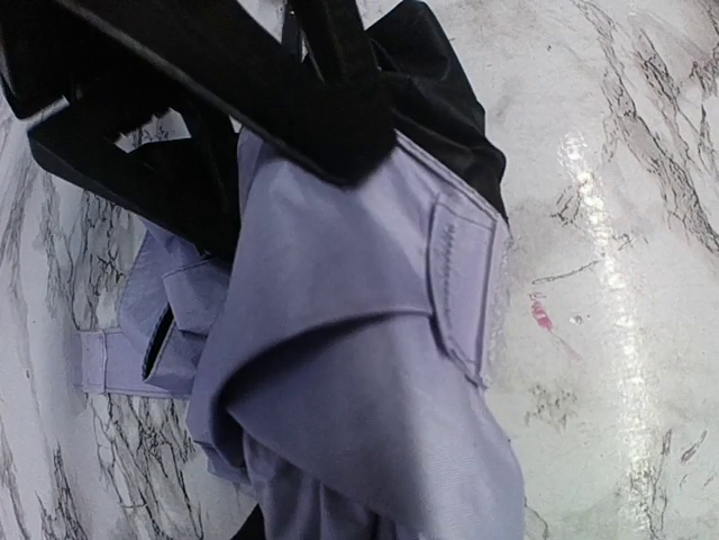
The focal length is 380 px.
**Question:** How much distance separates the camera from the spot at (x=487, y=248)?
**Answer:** ~6.9 centimeters

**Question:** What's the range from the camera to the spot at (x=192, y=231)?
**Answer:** ~9.8 centimeters

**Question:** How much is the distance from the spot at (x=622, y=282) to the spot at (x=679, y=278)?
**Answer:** ~2.2 centimeters

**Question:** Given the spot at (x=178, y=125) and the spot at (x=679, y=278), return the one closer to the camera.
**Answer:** the spot at (x=679, y=278)

